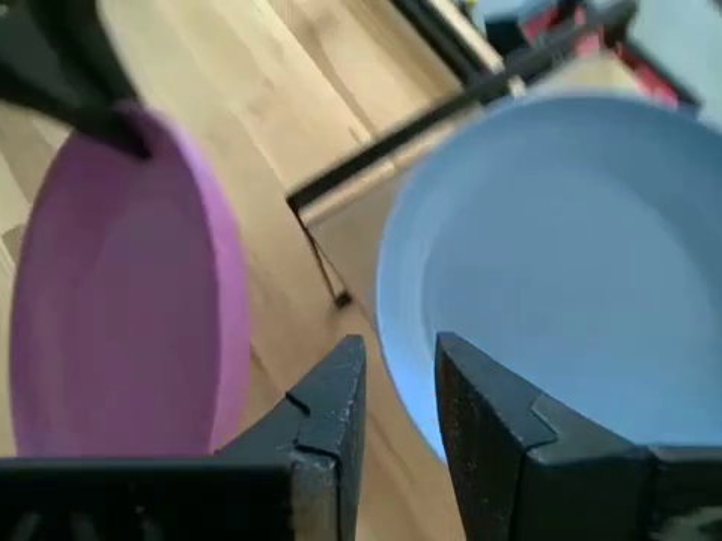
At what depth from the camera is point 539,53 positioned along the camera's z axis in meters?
0.245

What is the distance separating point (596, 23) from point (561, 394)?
18.0 cm

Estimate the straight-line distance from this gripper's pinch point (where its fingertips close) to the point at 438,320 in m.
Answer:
0.113

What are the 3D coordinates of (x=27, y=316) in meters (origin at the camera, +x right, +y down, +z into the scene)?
(-0.173, 0.024, 0.248)

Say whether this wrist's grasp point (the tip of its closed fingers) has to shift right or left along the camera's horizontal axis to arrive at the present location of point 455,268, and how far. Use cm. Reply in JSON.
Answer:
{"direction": "right", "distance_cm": 3.4}

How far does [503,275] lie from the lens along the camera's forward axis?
22.8 cm

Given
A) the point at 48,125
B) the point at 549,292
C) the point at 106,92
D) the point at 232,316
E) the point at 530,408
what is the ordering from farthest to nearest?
the point at 48,125 > the point at 549,292 > the point at 106,92 > the point at 232,316 > the point at 530,408

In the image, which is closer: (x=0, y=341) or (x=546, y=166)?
(x=546, y=166)

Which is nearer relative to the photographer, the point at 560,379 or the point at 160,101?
the point at 560,379

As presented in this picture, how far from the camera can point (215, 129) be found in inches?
16.92

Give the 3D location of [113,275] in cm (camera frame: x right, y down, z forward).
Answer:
(-11.7, 0.2, 22.8)

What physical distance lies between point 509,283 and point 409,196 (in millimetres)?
61

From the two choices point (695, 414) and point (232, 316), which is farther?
point (695, 414)

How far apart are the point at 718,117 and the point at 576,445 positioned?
173.9 centimetres

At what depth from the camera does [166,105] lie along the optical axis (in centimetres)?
43.6

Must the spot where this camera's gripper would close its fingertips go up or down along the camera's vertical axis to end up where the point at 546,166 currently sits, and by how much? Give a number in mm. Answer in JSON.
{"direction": "up", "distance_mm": 70}

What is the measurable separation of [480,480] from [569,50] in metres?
0.238

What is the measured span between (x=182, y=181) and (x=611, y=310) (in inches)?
7.74

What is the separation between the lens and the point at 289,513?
0.119 feet

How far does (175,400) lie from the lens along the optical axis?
190 millimetres

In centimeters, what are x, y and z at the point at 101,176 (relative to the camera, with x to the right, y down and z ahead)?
(-12.4, -4.5, 22.9)

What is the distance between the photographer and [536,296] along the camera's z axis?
0.225 metres

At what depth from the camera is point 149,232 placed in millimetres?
214

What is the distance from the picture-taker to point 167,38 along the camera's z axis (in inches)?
17.95

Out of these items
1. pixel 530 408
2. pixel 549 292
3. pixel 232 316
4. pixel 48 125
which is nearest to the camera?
pixel 530 408

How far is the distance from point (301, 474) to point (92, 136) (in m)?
0.214

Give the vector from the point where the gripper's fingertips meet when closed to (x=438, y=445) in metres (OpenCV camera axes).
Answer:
(0.020, 0.049, 0.077)
